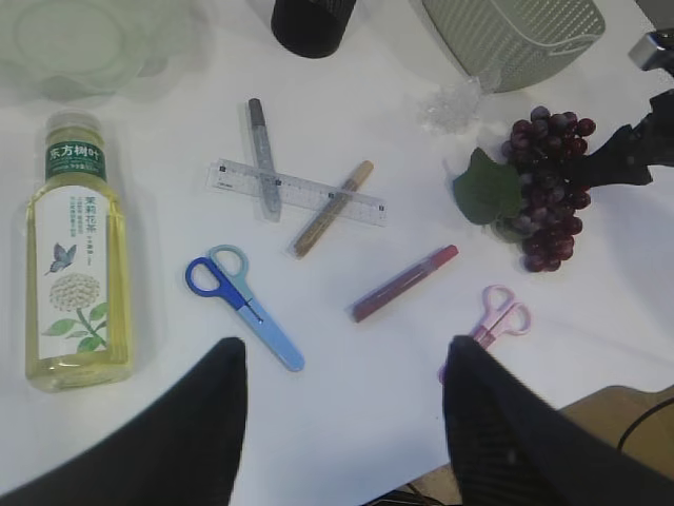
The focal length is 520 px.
For the fingertips to be even with the blue scissors seen at [244, 306], the arm must advance 26.7 cm.
The left/right gap between the gripper fingers and the blue scissors seen at [244, 306] measures 7.9 cm left.
